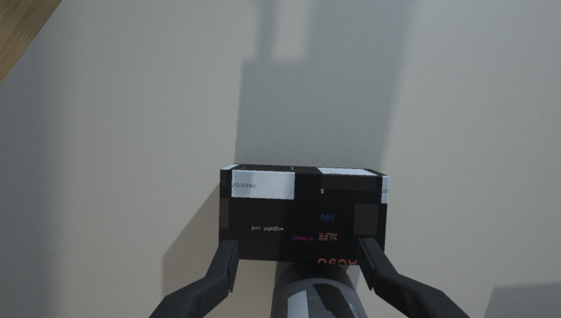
In the wrist camera view, aligning the jaws with the box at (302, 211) takes a move of 4 mm to the right and 12 mm up.
Ignoring sideways offset, the box is ahead of the fingertips along the gripper's axis by 22 mm.
From the current fingertip position, the surface at (213, 4) is reached by moving 61 mm to the left, 147 mm up and 103 mm forward.
The gripper's vertical error to the surface at (222, 2), expressed in its own frame, is 148 mm up.
Distance from the claw tips to the surface at (446, 249) is estimated at 137 mm.
Taken left-right from the claw, the surface at (222, 2) is located 53 mm to the left.
